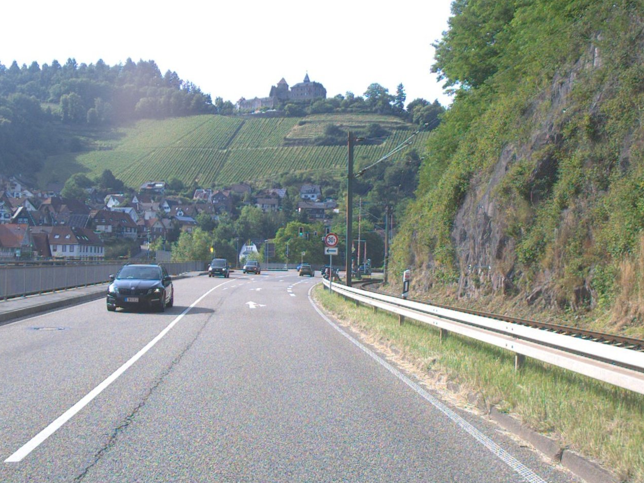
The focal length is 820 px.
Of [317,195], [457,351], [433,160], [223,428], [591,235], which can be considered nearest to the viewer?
[223,428]

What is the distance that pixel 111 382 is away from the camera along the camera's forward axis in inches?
417

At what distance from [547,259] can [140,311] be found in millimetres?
15351

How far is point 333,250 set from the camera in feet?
121

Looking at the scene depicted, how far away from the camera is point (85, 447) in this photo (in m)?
6.79

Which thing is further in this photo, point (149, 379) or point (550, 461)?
point (149, 379)

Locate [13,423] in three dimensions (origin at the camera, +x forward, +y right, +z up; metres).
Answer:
(7.86, -3.01, -1.68)

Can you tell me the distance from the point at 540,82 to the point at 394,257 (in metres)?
34.0

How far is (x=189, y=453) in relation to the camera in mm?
6600

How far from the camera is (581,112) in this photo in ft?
106

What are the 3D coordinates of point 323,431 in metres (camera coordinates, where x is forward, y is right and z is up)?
(7.65, 0.01, -1.69)

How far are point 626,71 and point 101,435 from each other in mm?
26358

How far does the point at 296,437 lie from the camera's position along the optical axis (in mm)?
7405

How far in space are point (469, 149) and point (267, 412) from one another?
1656 inches

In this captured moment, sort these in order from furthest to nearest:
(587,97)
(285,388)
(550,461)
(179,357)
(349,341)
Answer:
(587,97)
(349,341)
(179,357)
(285,388)
(550,461)

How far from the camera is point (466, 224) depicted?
44.6 meters

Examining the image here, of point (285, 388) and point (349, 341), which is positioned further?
point (349, 341)

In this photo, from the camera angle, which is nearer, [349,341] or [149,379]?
[149,379]

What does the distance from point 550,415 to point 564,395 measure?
460mm

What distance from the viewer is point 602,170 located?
29650 millimetres

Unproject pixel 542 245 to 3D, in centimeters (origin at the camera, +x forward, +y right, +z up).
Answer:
(3236, 855, -14)

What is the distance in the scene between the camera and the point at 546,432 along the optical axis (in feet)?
23.3

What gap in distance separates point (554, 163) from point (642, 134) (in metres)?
6.18
